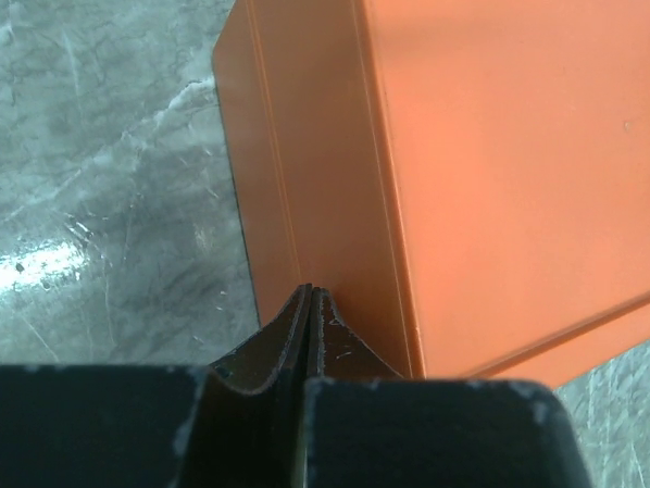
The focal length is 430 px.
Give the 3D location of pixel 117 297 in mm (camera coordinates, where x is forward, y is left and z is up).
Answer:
(212, 103, -27)

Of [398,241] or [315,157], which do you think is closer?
[398,241]

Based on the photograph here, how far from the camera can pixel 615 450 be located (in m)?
0.40

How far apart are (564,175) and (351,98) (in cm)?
7.9

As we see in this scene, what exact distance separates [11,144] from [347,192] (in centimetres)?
16.5

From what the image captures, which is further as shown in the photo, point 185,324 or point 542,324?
point 185,324

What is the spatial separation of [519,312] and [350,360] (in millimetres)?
73

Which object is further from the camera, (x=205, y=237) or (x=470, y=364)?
(x=205, y=237)

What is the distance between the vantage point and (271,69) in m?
0.16

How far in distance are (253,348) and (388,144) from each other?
61mm

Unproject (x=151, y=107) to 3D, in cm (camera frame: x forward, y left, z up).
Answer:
(22.0, 8.9, 7.1)

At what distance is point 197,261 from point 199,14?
0.439 ft

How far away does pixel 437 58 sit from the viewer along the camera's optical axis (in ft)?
0.39

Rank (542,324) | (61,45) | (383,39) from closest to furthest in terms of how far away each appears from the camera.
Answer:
(383,39) → (542,324) → (61,45)

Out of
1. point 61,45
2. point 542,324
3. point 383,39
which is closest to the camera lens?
point 383,39

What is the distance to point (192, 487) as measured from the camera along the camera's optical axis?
3.2 cm

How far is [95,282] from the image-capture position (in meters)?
0.21

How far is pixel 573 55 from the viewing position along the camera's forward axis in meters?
0.14

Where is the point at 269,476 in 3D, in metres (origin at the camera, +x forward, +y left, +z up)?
(0.063, 0.008, -0.035)

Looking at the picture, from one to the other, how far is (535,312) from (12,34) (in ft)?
0.81

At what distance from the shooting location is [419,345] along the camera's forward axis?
0.375ft

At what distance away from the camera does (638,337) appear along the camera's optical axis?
0.518ft

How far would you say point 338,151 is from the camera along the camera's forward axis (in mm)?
131
